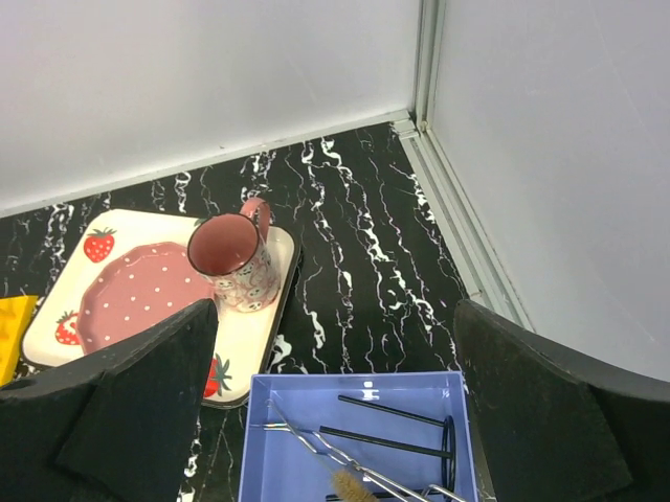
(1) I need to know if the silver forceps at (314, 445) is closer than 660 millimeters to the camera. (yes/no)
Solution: Yes
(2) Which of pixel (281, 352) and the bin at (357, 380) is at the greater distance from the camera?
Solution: Pixel (281, 352)
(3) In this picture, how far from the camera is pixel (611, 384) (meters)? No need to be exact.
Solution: ~0.07 meters
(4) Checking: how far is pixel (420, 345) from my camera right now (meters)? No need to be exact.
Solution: ~0.52 meters
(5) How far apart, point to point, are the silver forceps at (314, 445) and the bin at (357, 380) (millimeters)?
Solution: ~95 millimeters
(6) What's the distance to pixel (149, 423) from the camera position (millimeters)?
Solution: ~95 millimeters
